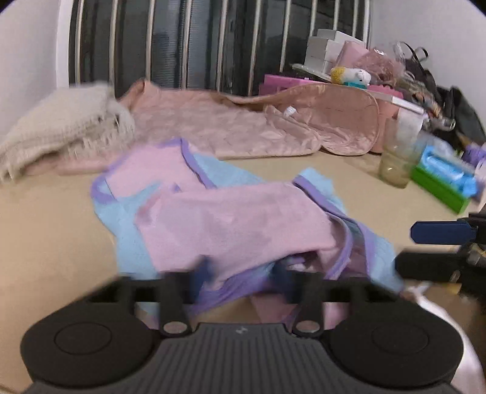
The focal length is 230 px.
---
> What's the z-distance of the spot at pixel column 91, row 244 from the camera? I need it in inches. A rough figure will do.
8 in
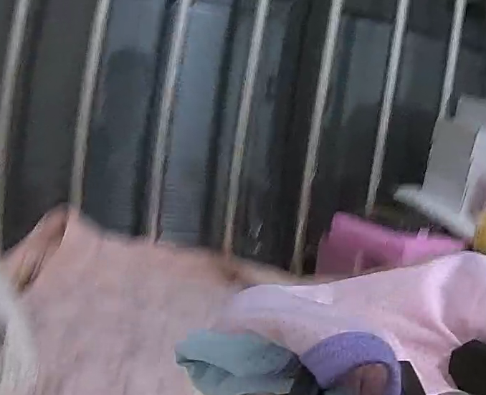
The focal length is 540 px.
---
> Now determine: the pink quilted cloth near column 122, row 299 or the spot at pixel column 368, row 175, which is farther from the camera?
The spot at pixel column 368, row 175
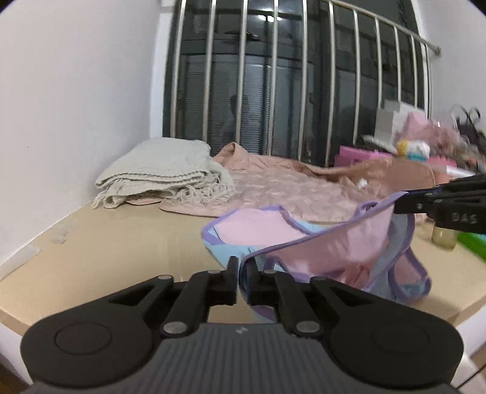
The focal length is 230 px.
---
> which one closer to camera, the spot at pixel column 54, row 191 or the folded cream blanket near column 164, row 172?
The spot at pixel column 54, row 191
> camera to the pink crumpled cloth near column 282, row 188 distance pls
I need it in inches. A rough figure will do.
25 in
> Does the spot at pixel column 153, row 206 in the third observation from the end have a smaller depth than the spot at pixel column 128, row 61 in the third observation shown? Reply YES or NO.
YES
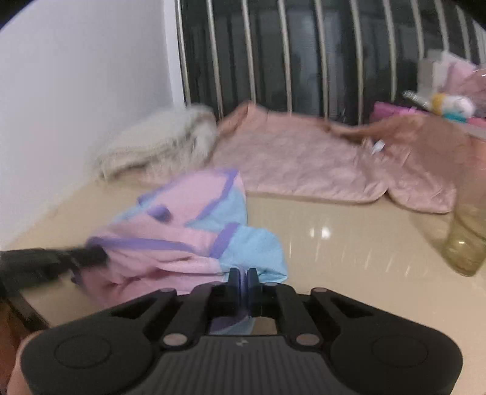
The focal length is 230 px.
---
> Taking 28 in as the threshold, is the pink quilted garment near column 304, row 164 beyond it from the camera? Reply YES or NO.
NO
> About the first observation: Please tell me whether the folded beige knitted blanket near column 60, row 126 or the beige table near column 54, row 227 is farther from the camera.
The folded beige knitted blanket
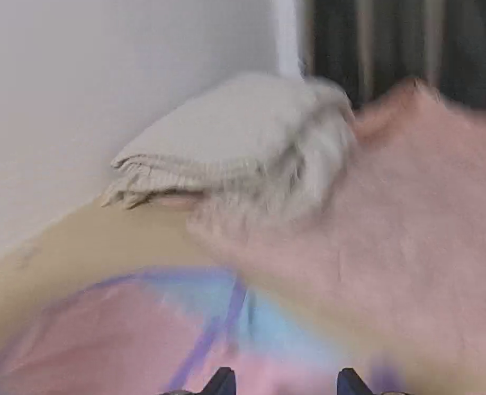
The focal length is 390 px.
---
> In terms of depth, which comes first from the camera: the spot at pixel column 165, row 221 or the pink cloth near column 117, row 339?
The pink cloth near column 117, row 339
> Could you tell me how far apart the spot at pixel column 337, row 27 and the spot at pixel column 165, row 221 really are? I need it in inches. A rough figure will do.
23 in
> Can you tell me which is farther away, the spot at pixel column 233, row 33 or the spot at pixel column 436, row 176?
The spot at pixel column 233, row 33
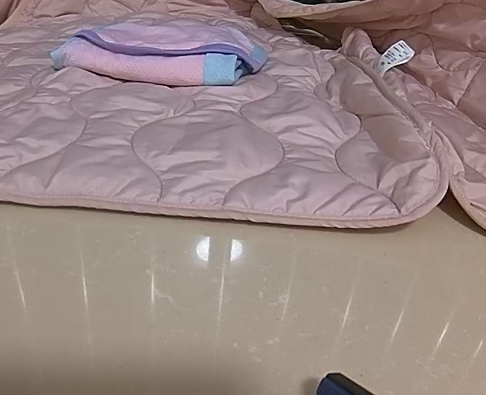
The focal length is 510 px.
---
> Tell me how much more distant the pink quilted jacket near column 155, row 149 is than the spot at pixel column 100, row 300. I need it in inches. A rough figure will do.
4 in
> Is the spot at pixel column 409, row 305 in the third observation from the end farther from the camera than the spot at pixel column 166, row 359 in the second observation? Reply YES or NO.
NO
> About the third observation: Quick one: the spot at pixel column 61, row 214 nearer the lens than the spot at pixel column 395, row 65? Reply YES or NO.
YES
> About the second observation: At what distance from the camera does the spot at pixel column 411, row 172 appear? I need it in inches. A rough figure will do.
40 in
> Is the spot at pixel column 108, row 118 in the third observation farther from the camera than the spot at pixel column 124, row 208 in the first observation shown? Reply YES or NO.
YES
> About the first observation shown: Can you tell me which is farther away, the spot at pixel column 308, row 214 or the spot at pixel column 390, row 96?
The spot at pixel column 390, row 96
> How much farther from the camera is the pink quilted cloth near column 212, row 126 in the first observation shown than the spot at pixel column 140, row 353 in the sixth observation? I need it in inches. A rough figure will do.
14 in
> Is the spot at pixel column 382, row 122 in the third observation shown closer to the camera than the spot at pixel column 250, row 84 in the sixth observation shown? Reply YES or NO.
NO
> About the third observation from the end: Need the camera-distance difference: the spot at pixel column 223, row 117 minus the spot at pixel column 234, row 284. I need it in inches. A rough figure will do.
28 in
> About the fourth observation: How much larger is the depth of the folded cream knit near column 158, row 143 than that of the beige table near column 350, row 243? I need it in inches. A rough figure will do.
10 in
